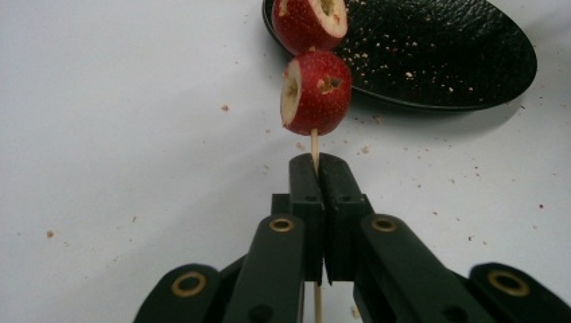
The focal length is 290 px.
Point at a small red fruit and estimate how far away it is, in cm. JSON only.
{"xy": [315, 90], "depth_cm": 8.4}
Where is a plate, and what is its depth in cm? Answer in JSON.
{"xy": [437, 55], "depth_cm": 22.6}
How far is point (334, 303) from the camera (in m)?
0.117
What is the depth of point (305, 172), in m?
0.092
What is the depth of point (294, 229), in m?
0.070
